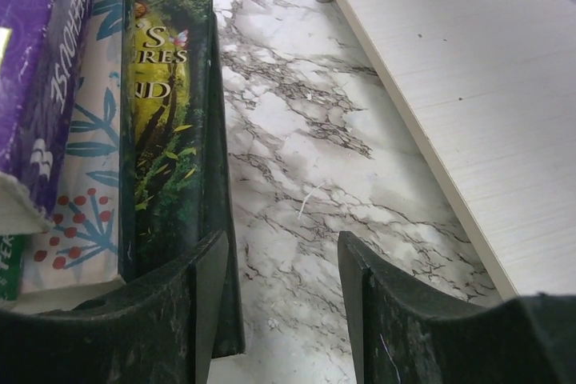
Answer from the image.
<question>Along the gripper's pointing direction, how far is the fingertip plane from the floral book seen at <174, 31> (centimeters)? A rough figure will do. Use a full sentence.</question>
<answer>Along where the gripper points, the separation between its tips and the floral book seen at <174, 31> is 12 cm.</answer>
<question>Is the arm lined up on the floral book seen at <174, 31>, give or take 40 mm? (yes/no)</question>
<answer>No</answer>
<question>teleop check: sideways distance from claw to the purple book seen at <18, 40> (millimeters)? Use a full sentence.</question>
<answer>The sideways correction needed to align the end effector with the purple book seen at <18, 40> is 46 mm left.</answer>
